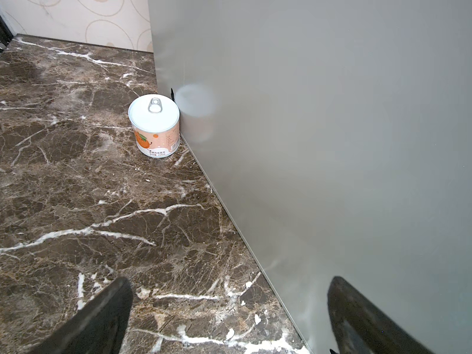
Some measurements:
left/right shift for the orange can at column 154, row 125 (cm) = 10.9 to the left
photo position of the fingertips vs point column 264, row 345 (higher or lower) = higher
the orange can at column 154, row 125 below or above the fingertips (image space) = above
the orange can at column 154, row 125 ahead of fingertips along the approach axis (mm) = 241
